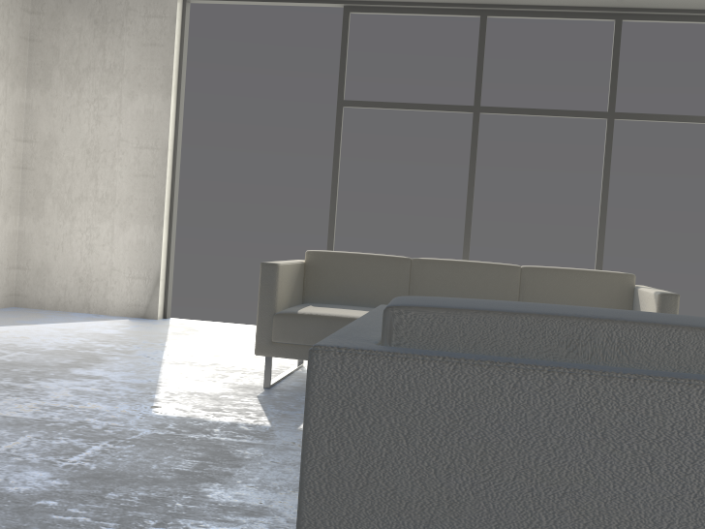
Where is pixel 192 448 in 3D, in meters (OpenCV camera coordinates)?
(-0.53, 0.61, 2.86)

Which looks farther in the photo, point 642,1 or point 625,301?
point 642,1

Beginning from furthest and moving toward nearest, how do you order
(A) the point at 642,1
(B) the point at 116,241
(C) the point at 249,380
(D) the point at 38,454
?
(B) the point at 116,241
(A) the point at 642,1
(C) the point at 249,380
(D) the point at 38,454

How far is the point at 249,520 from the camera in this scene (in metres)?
2.18

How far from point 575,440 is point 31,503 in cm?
162

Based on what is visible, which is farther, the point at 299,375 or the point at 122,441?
the point at 299,375

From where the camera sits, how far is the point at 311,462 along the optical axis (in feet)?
3.68

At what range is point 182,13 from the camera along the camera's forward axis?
662 cm

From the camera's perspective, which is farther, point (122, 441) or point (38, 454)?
point (122, 441)

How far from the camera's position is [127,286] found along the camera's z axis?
6.62 metres

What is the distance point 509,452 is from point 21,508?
5.02 feet

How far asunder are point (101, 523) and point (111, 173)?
4883mm

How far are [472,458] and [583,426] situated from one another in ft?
0.47

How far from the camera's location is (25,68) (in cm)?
668

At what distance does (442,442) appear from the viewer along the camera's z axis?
3.60 feet

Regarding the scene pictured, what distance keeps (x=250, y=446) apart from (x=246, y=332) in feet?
10.7

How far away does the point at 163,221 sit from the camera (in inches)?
258

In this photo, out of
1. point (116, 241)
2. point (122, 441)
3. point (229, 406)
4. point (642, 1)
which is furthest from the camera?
point (116, 241)

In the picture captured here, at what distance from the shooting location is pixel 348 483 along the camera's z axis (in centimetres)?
112

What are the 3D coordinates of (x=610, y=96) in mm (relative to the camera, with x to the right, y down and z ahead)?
(1860, -1211, 6214)

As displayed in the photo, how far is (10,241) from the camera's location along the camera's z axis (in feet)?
21.8

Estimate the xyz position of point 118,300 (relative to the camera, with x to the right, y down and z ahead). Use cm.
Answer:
(-181, 28, 663)

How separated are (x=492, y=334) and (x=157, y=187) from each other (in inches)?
225
